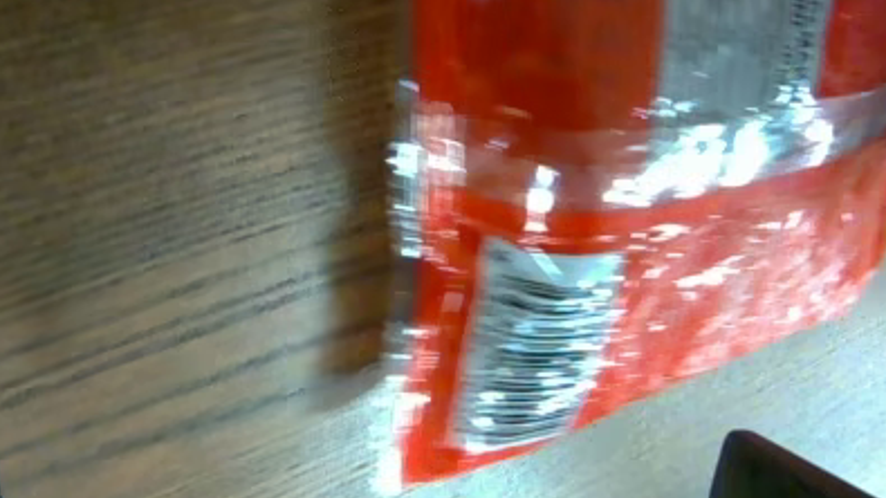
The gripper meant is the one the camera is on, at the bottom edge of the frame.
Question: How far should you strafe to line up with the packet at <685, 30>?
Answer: right: 5.0 centimetres

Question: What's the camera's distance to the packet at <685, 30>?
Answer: 11.0 centimetres

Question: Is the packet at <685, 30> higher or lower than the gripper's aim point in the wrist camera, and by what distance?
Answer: up: 4.9 centimetres

